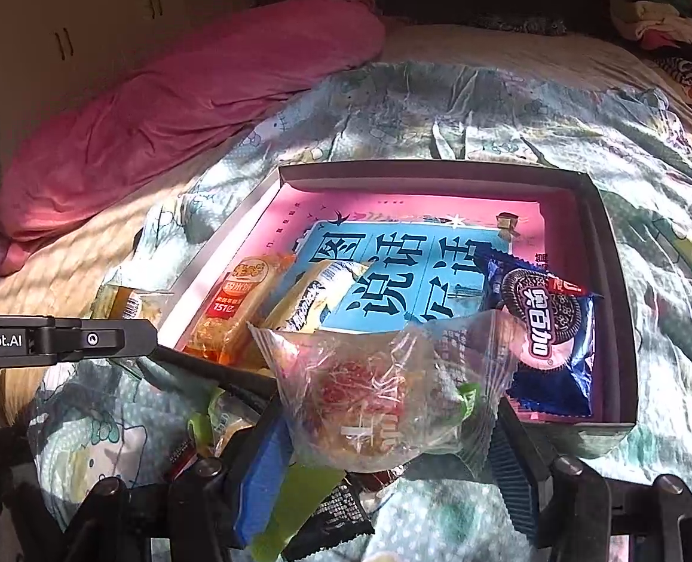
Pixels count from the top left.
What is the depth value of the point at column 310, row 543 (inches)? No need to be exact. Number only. 6
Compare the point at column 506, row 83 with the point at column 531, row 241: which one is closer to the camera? point at column 531, row 241
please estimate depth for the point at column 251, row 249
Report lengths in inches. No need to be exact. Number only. 13
